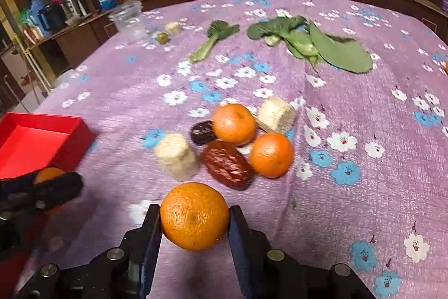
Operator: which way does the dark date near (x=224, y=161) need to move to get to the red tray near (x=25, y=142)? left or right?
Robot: left
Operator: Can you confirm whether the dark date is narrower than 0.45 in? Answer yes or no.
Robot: no
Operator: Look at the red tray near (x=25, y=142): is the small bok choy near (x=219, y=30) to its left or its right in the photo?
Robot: right
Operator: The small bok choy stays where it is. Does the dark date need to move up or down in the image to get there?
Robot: up
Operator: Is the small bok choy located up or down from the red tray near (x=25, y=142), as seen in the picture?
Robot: up
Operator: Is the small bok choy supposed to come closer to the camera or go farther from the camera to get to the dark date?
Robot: closer
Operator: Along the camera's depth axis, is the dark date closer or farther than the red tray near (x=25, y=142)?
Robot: closer
